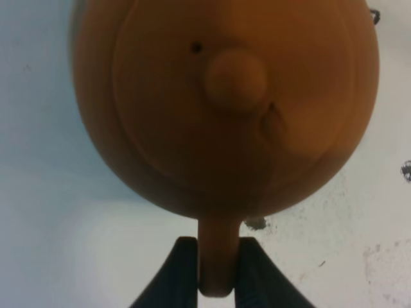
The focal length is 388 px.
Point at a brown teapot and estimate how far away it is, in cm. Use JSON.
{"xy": [225, 109], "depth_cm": 9.6}
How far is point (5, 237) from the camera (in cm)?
16.4
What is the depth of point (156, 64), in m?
0.096
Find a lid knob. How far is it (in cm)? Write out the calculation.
Pixel: (237, 79)
Opposite edges: (205, 71), (267, 87)
Size in pixels = sqrt((267 - 205)^2 + (87 - 71)^2) = 64 px
True size: about 1.5 cm
Depth = focal length * true size / size in pixels = 388 * 1.5 / 64 = 9.1 cm
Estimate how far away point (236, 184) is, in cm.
10.1
